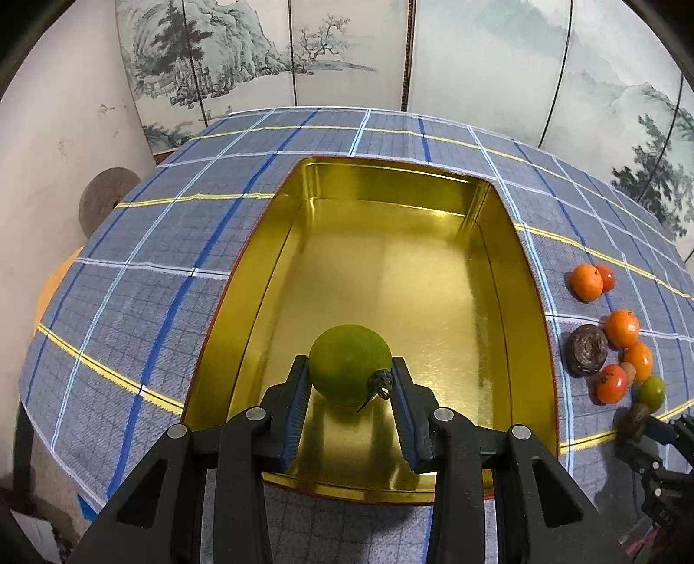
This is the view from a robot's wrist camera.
- sensor-to-empty gold tin at (526, 277) distance: 141 millimetres
- closest between pixel (315, 429) and pixel (338, 314): pixel (315, 429)
- pixel (509, 208) range from camera: 262 millimetres
